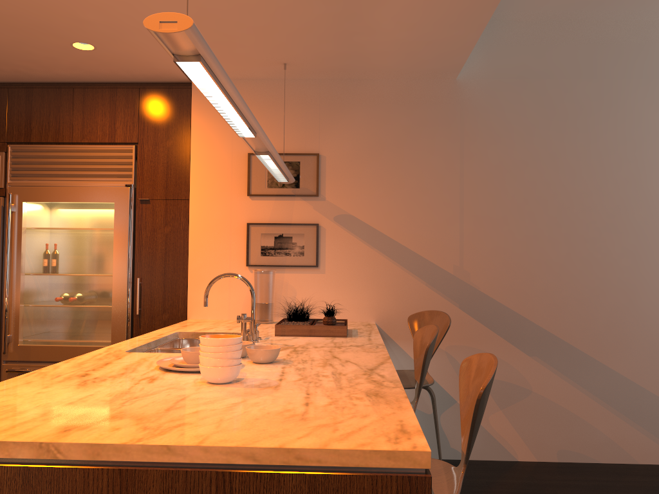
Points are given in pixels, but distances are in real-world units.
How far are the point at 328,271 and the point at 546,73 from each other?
202cm

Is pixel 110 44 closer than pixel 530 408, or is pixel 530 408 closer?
pixel 110 44

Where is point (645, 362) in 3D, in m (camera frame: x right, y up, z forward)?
(2.12, -0.77, 3.82)

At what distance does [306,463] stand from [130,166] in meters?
3.31

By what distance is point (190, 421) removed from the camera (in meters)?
1.38

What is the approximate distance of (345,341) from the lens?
287 centimetres

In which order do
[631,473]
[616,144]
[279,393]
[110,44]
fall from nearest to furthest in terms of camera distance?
[279,393]
[110,44]
[631,473]
[616,144]

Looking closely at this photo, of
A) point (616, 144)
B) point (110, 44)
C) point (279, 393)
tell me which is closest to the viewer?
point (279, 393)

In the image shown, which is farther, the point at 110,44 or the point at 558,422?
the point at 558,422

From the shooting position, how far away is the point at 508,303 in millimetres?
3866

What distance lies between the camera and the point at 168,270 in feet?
13.1

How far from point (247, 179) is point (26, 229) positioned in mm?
1623

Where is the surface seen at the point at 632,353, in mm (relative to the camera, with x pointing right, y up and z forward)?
(2031, -714, 3827)

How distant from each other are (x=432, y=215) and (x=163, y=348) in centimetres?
200

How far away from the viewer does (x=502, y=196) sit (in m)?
3.89

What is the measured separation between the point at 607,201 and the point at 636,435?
1.58 meters

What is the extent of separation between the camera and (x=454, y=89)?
12.9ft

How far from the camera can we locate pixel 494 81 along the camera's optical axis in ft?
12.9

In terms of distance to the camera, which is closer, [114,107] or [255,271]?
[255,271]

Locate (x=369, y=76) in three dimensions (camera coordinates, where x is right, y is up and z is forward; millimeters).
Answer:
(271, 1164, 3903)

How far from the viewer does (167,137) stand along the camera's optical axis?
4.03 meters

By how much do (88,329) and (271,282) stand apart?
139cm

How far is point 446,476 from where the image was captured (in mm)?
1679
